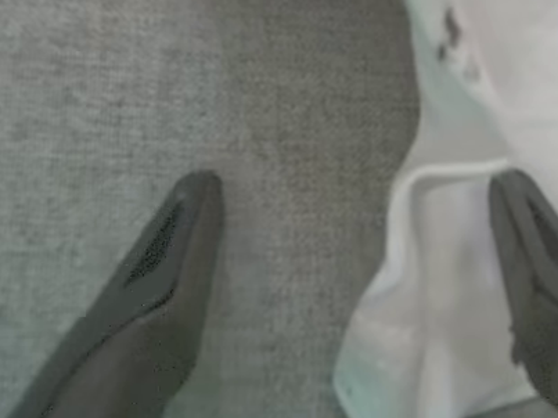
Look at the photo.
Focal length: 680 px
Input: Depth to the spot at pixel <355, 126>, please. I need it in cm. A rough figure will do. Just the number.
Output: 10
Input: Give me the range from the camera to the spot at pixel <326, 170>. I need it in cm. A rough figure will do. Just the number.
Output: 10
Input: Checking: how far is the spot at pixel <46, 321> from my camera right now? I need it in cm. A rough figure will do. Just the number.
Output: 9
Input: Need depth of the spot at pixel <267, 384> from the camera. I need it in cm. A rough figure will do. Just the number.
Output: 9
